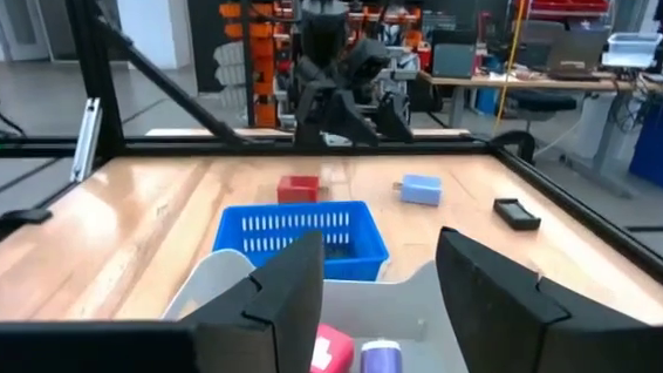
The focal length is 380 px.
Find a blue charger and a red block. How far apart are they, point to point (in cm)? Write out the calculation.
Blue charger: pixel (419, 188), depth ≈ 52.8 cm
Red block: pixel (298, 190), depth ≈ 51.3 cm
Offset across the image ≈ 16.8 cm
Depth offset = 52.8 − 51.3 = 1.5 cm
Total distance = √(offset across the image² + depth offset²) = √(16.8² + 1.5²) = 16.9 cm
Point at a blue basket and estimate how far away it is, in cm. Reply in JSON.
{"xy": [259, 228], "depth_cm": 40.1}
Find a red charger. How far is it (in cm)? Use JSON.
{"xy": [334, 343], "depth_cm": 26.5}
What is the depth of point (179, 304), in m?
0.242
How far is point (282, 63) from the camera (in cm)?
242.1
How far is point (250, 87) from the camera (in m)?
2.543
